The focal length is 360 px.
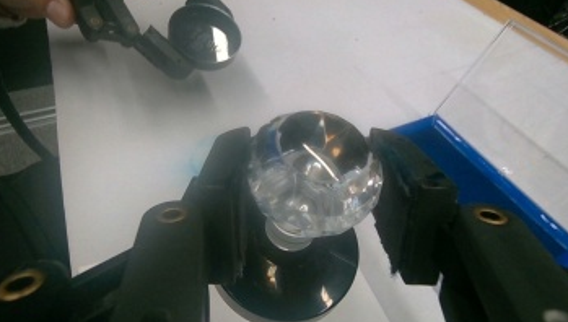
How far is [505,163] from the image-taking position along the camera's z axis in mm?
276

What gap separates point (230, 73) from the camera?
32.0 centimetres

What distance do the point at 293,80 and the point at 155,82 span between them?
0.401ft

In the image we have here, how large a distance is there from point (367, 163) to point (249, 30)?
32.5 cm

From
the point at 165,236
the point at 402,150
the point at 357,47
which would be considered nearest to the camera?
the point at 165,236

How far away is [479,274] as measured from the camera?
5.9cm

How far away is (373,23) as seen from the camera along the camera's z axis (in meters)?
0.40

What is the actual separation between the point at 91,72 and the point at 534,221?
0.36 metres

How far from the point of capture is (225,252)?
7.9cm

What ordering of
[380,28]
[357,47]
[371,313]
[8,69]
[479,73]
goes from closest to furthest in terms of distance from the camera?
[371,313] < [479,73] < [357,47] < [380,28] < [8,69]

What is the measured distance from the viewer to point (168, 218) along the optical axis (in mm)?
71

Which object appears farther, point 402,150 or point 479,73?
point 479,73

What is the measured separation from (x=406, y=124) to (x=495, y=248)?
0.22 m

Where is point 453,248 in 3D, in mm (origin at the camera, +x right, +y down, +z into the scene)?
(34, 17, 72)

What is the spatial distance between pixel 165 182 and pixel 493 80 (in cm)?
24.1

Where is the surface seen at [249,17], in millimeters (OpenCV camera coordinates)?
(-38, -161, 389)

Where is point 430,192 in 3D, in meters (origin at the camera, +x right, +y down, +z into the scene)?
(0.030, 0.007, 0.074)

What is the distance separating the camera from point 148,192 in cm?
23.1

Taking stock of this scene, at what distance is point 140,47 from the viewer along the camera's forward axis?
0.24m

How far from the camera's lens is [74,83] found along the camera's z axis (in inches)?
11.54

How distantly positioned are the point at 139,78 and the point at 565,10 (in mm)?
1936

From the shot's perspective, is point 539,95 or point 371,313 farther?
point 539,95
